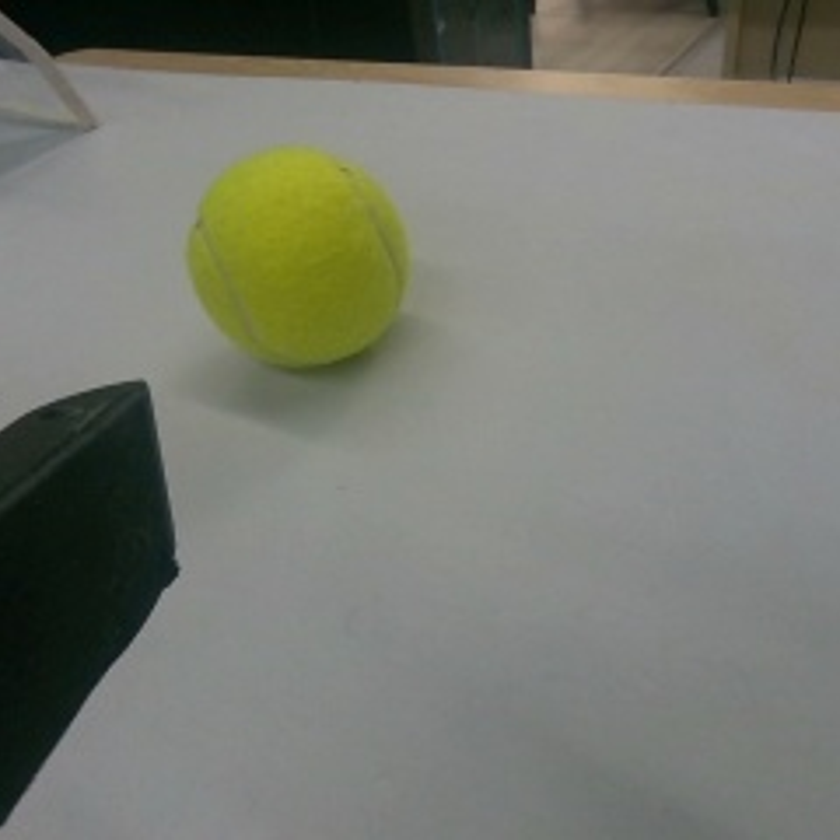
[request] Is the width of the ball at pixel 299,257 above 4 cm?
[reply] yep
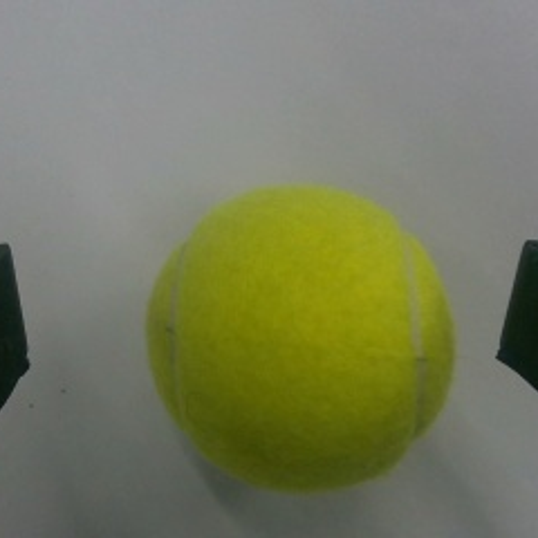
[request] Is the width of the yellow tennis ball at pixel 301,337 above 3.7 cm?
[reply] yep
